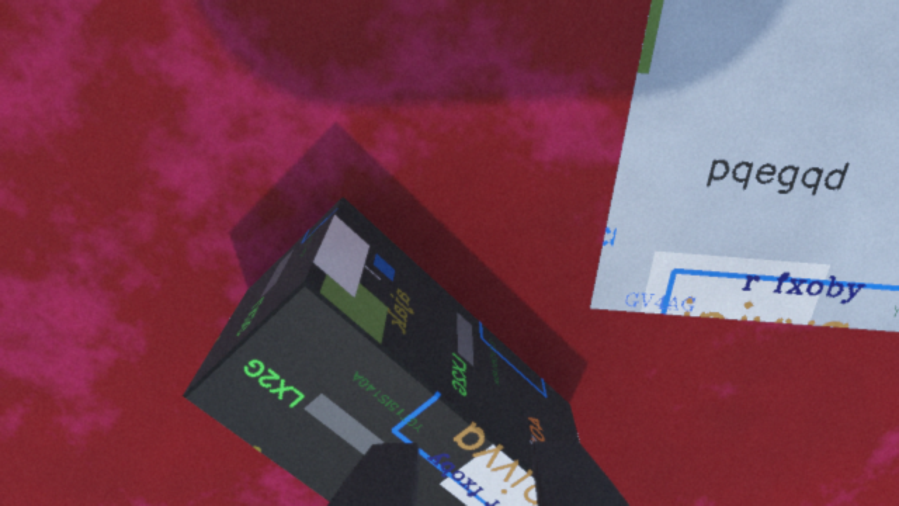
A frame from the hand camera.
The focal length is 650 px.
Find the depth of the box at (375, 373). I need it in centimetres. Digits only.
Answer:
14.4
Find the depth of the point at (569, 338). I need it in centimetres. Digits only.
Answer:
20.1
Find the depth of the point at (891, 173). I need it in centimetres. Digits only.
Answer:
17.8
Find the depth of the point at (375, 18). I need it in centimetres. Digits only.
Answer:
16.2
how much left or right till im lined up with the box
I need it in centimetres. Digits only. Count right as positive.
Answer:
-2.1
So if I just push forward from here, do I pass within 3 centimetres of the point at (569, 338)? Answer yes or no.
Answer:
no
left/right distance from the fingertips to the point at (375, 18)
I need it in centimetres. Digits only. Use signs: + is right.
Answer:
-2.5
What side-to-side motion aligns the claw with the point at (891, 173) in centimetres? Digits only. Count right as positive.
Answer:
+11.5
